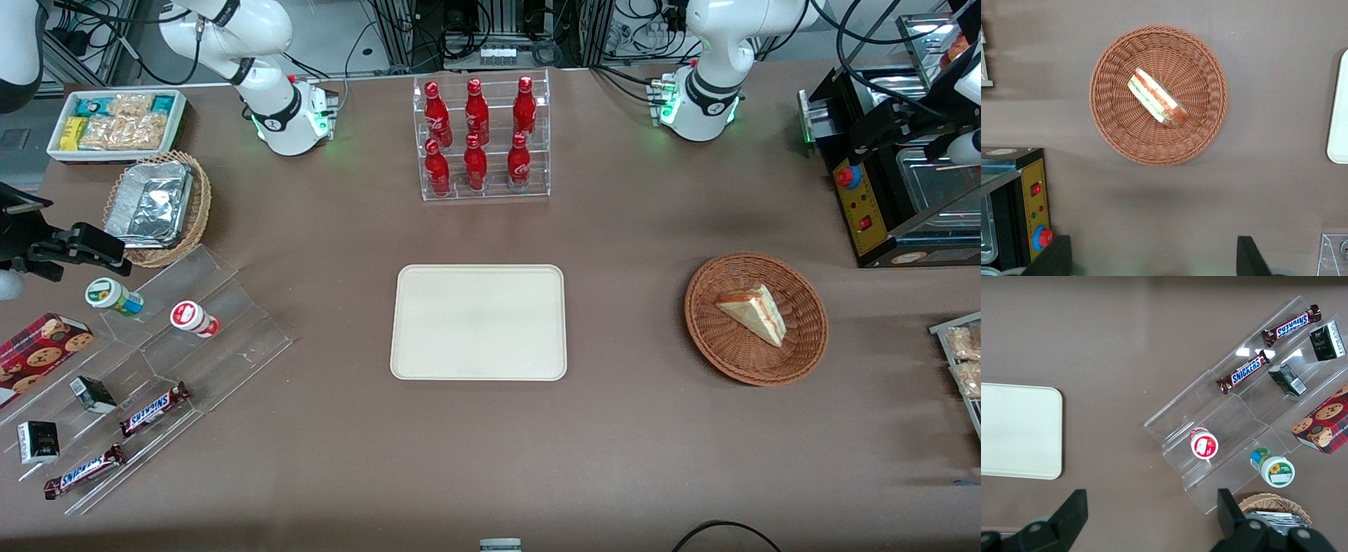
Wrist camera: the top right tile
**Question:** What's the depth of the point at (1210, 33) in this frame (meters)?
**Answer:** 0.620 meters

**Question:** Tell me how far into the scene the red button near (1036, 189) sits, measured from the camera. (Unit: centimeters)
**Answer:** 65.0 centimeters

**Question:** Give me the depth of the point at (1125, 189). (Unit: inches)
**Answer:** 27.6 inches

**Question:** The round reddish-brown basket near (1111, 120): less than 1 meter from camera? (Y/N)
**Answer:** Y

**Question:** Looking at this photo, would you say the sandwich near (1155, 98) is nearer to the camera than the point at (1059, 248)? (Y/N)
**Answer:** N

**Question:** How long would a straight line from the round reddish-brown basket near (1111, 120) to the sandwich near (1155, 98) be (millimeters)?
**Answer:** 144 millimeters

